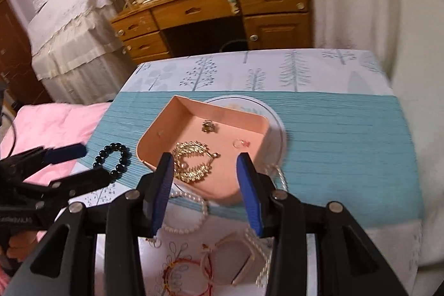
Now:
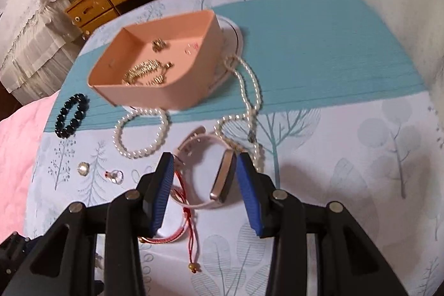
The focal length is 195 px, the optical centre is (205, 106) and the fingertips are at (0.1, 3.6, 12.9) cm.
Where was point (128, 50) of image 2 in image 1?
[177, 119]
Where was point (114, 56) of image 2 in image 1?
[164, 125]
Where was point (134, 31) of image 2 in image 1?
[186, 103]
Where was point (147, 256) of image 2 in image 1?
out of view
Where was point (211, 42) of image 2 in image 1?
[258, 146]
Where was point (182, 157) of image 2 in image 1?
[216, 250]
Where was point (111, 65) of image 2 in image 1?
[159, 134]
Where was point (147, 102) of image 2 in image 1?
[191, 189]
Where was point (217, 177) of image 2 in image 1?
[240, 271]
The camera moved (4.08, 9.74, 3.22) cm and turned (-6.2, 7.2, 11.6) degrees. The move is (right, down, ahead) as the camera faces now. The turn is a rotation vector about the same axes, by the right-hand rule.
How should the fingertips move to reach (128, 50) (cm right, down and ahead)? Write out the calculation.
In image 1: (177, 119)
Lens distortion: too large to triangulate
Depth ~ 30.9 cm
Right of the camera ~ -13.2 cm
Down from the camera ~ -9.7 cm
From the fingertips = (right, down, depth) - fingertips = (-13.2, -9.7, 30.9) - (0.1, 3.6, 12.9) = (-13.3, -13.3, 18.0) cm
Between the fingers? no
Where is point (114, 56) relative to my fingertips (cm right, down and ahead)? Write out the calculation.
In image 1: (164, 125)
Lens distortion: too large to triangulate
Depth ~ 28.7 cm
Right of the camera ~ -14.7 cm
Down from the camera ~ -8.2 cm
From the fingertips = (right, down, depth) - fingertips = (-14.7, -8.2, 28.7) - (0.1, 3.6, 12.9) = (-14.8, -11.8, 15.8) cm
Between the fingers? no
